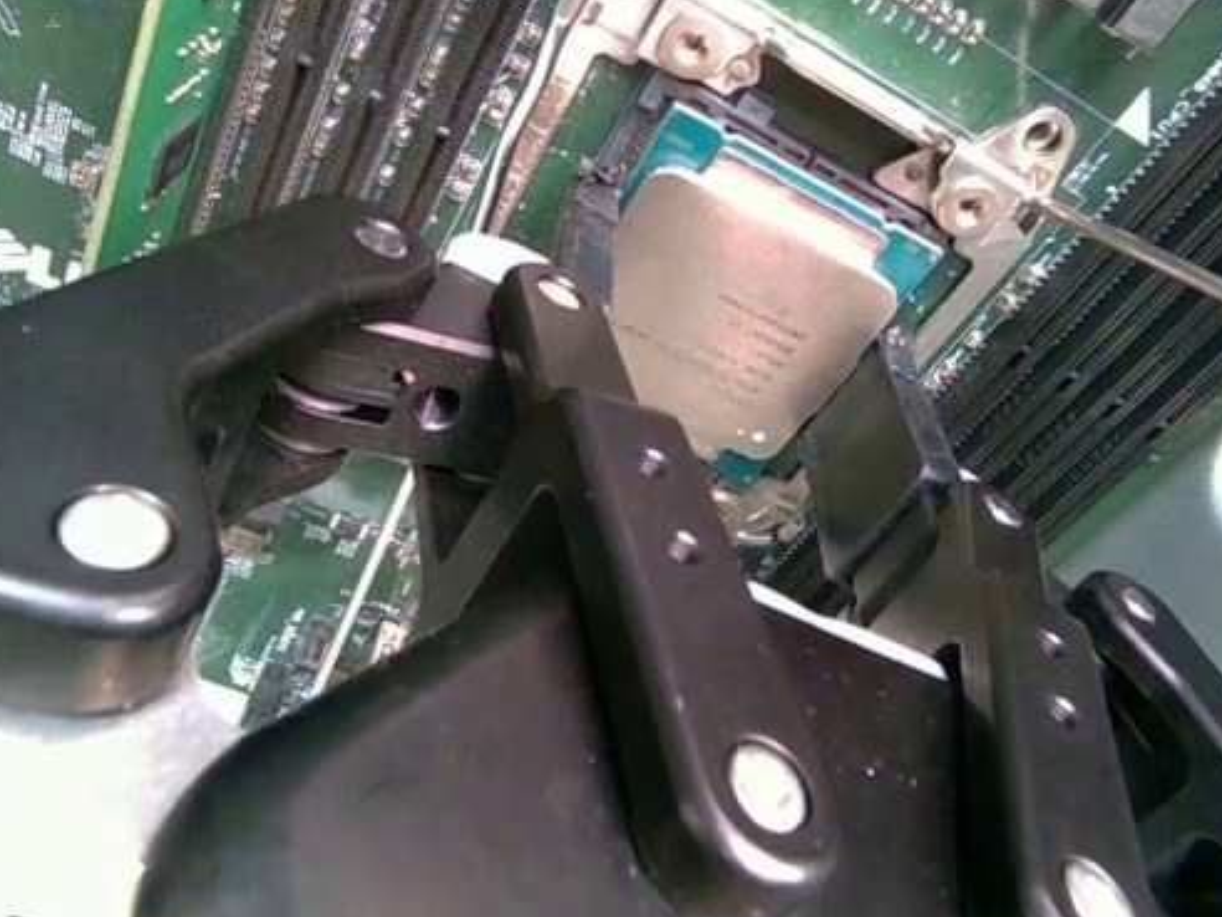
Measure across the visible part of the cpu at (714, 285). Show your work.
Physical size: about 4.3 cm
Edge pixels: (615, 226), (854, 369)
Size in the image = sqrt((854 - 615)^2 + (369 - 226)^2) = 279 px
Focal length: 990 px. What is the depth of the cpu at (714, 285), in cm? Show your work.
Depth = focal length * physical size / size in the image = 990 * 4.3 / 279 = 15.3 cm
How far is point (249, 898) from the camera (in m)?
0.05
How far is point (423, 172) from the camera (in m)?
0.14
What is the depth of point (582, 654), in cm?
7.3
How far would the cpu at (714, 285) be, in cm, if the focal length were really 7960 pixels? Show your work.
Depth = focal length * physical size / size in the image = 7960 * 4.3 / 279 = 122.7 cm
